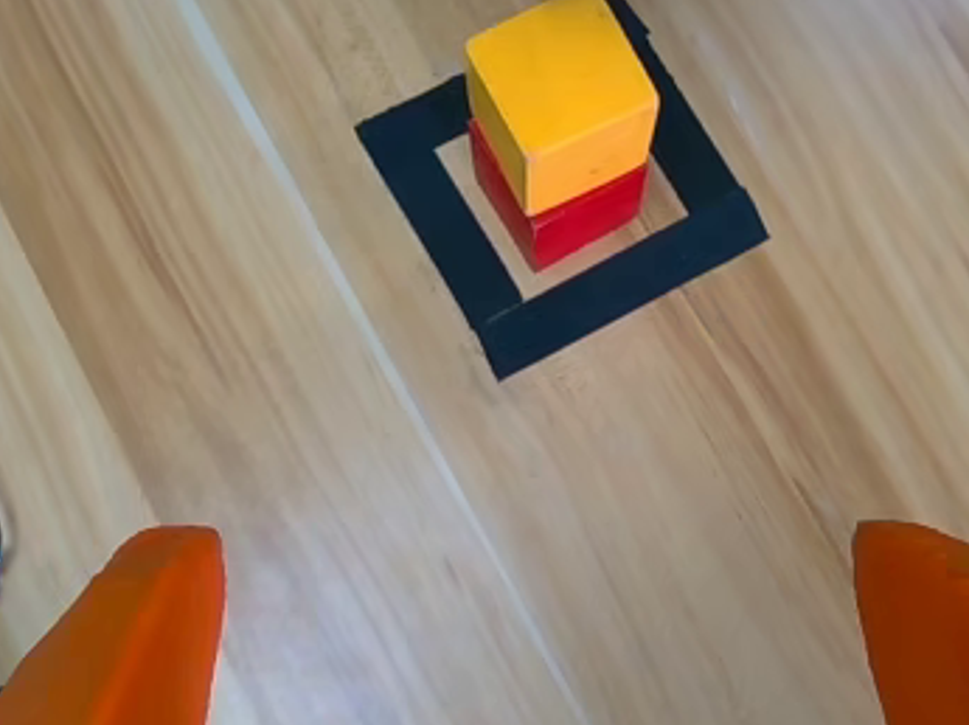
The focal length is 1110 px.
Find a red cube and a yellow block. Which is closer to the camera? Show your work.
Red cube: at (549, 237), depth ≈ 34.4 cm
Yellow block: at (563, 91), depth ≈ 29.5 cm
Depths: 29.5 < 34.4
Answer: yellow block
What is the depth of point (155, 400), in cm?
36.4
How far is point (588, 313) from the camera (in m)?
0.363
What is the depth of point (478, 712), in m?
0.348
